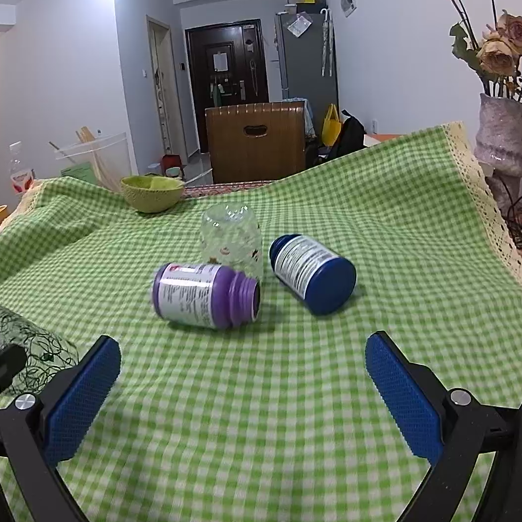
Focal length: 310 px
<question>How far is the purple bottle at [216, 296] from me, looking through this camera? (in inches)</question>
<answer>~10.6 in.</answer>
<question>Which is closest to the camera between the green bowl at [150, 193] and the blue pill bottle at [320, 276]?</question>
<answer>The blue pill bottle.</answer>
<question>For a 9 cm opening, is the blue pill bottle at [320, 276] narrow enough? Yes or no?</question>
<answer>Yes.</answer>
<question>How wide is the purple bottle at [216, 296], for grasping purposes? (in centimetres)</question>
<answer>~6.0 cm.</answer>
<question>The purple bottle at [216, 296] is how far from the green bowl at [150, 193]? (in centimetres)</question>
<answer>~35.1 cm.</answer>
